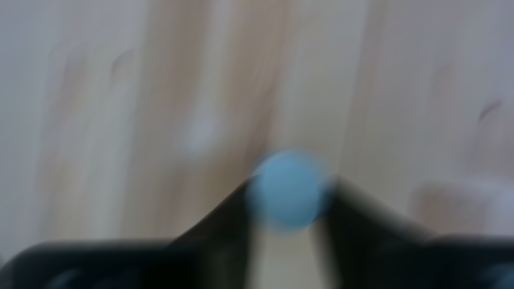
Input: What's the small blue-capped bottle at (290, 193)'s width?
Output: I'd estimate 2.5 cm.
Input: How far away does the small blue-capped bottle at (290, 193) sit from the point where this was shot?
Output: I'd estimate 8.6 cm.
